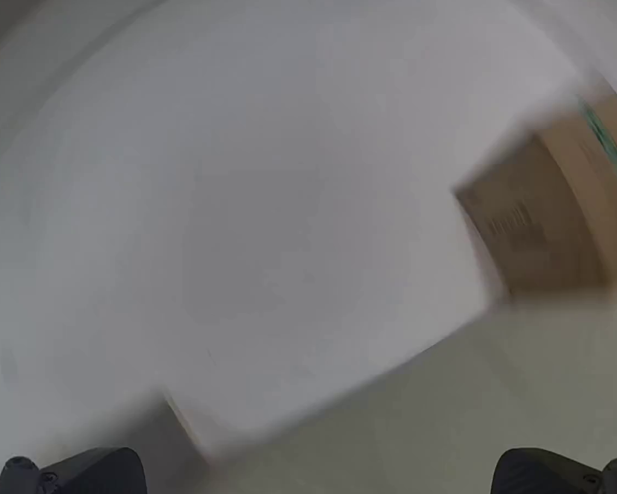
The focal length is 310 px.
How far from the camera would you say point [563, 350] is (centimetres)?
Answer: 52.7
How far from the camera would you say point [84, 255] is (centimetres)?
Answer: 129.1
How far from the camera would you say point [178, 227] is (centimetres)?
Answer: 128.4
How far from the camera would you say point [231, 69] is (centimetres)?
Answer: 139.7
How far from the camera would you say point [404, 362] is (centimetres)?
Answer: 109.6
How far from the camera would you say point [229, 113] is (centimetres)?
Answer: 135.7
